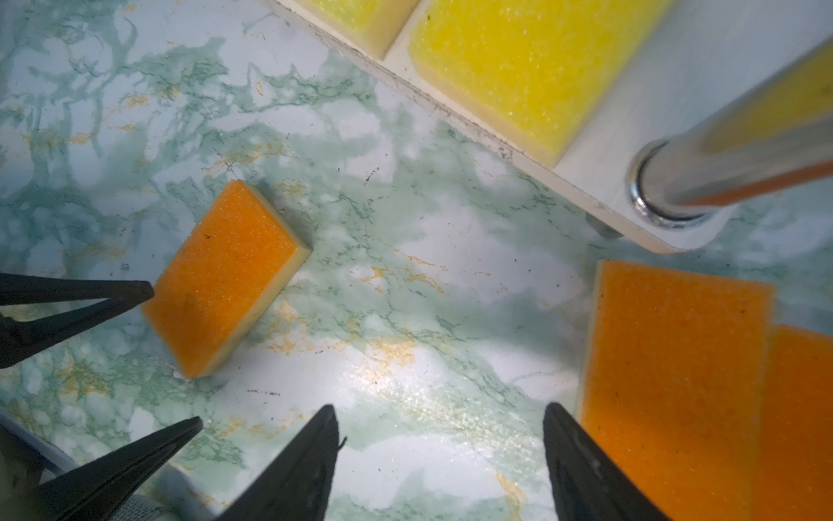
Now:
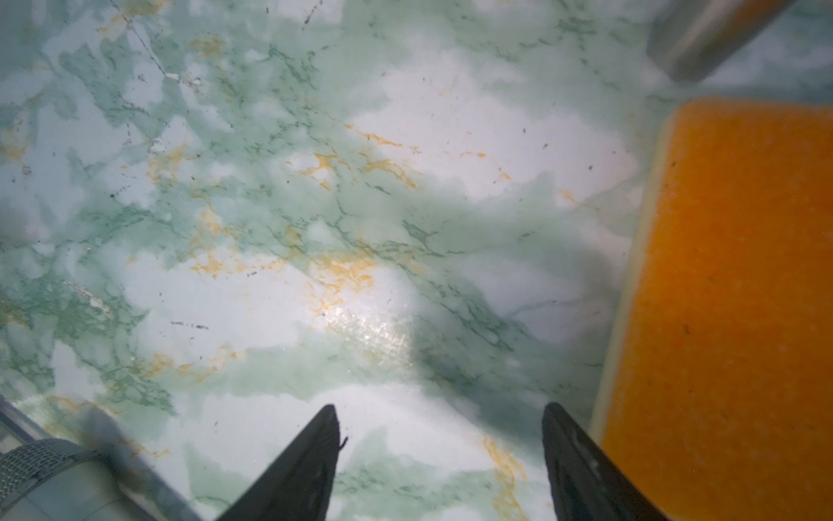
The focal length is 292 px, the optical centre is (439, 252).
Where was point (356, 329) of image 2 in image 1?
[401, 393]
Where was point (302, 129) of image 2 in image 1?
[362, 250]
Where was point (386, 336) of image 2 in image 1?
[424, 398]
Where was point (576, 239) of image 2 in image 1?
[552, 331]
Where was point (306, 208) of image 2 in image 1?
[364, 304]
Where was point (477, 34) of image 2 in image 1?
[483, 199]
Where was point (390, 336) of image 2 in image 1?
[426, 398]
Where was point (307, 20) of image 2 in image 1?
[368, 178]
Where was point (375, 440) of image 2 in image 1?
[415, 480]
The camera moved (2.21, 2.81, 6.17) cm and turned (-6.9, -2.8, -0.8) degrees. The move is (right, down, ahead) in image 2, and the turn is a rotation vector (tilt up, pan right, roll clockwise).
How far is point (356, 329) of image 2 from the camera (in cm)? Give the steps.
Match in image 1: (401, 393)
Lens distortion: small
With the camera's turn undone = (401, 393) rotated by (6.9, 2.8, 0.8) degrees = (415, 351)
Disparity in x = 415 − 356 = 59 px
Pixels from centre = 415 − 439 = -24 px
Depth = (focal length × move right − pixels from centre × move ahead) ÷ disparity = (292 × 2.21 − (-24) × 6.17) ÷ 59 = (645.32 − (-148.08)) ÷ 59 = 793.4 ÷ 59 = 13.4 cm
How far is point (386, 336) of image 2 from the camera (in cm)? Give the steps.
Match in image 1: (424, 398)
Lens distortion: small, but non-square pixels can throw off triangulation
Estimated depth ≈ 13.0 cm
